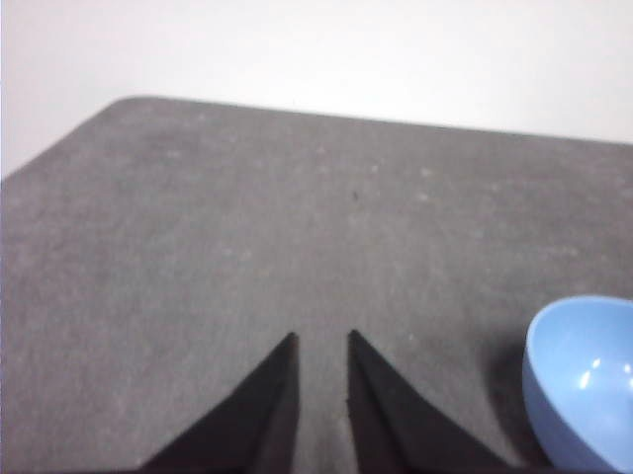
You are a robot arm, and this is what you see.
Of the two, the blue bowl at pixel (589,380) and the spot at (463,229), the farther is the spot at (463,229).
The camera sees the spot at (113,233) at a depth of 0.378 meters.
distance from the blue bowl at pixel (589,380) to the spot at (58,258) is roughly 0.375 meters
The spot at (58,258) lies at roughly 0.344 meters from the camera.
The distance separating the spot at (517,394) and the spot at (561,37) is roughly 0.583 meters.
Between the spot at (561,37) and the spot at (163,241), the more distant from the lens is the spot at (561,37).
